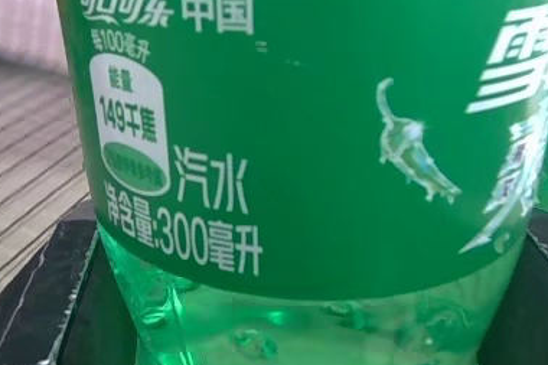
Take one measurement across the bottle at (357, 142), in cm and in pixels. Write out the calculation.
True span ≈ 5.1 cm
Endpoints: (82, 142), (544, 142)
Span in the image = 544 - 82 = 462 px
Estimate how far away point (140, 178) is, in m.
0.06
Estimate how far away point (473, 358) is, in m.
0.08
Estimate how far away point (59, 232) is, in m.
0.07
